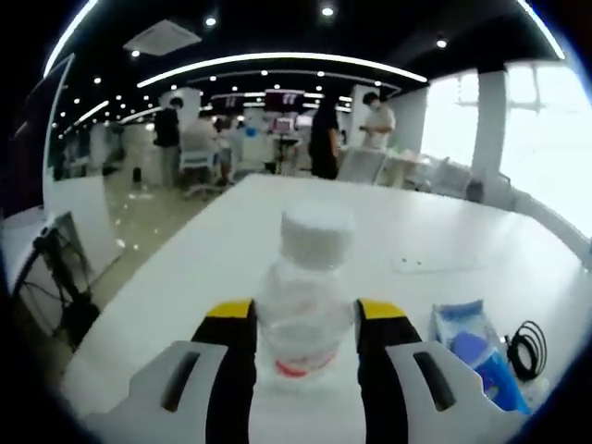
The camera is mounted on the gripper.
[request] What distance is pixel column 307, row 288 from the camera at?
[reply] 3.1in.
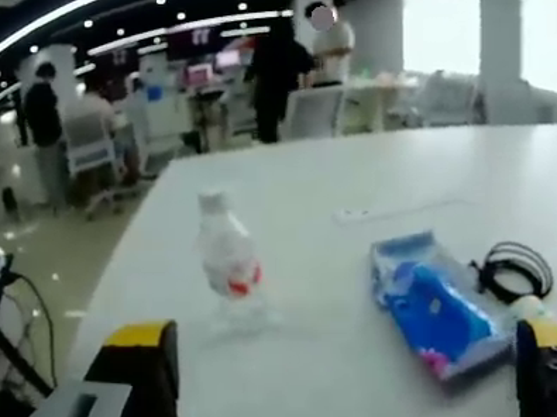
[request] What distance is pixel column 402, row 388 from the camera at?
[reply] 9.2in.
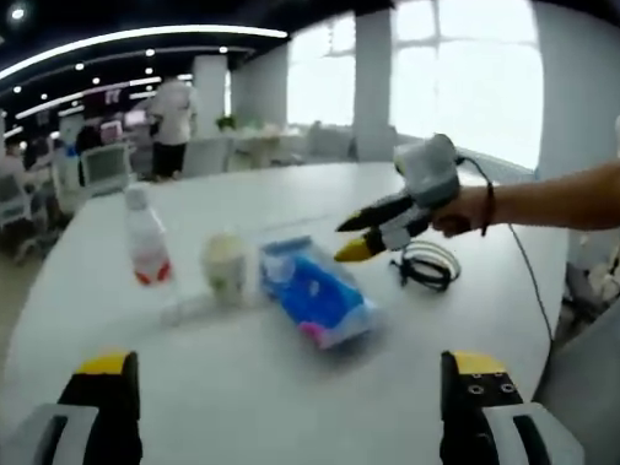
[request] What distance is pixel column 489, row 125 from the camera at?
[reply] 70.7in.
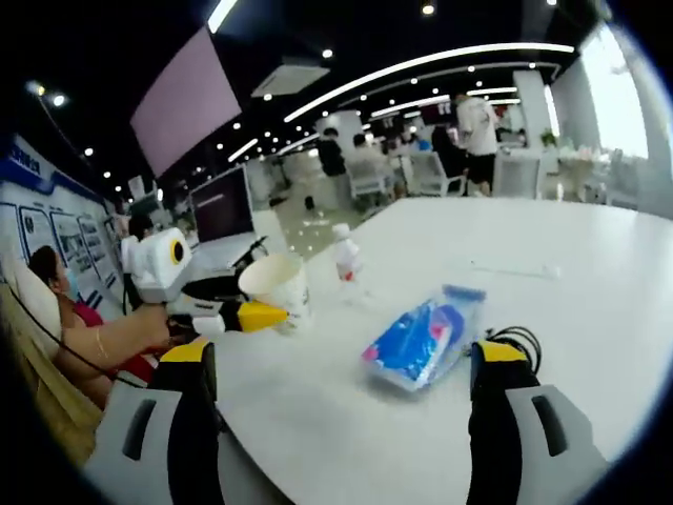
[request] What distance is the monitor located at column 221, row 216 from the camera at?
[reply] 27.3in.
